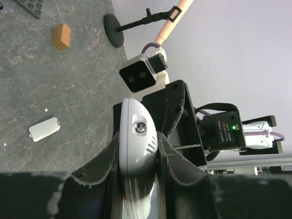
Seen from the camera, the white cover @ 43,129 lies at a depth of 351mm.
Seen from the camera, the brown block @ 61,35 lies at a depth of 407mm.
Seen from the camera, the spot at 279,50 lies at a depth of 675mm.
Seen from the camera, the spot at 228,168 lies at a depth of 842mm.
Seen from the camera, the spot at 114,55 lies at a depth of 676mm.
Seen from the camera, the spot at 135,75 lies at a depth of 265mm.
